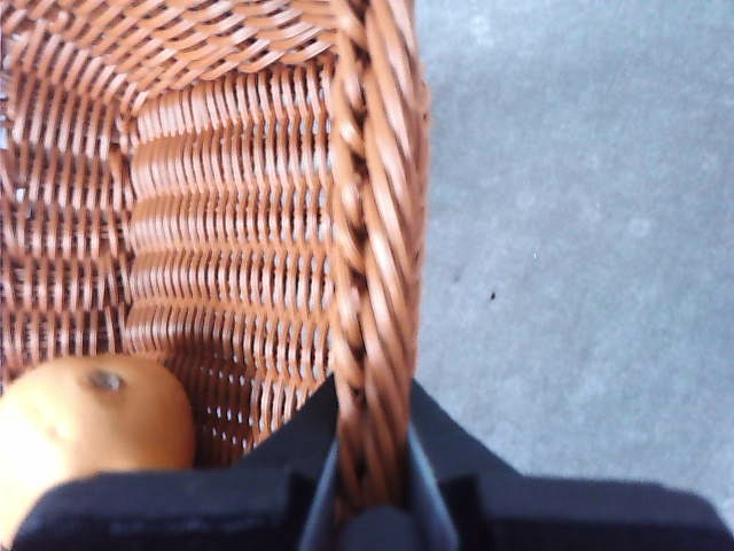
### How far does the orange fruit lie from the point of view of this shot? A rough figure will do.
16 centimeters.

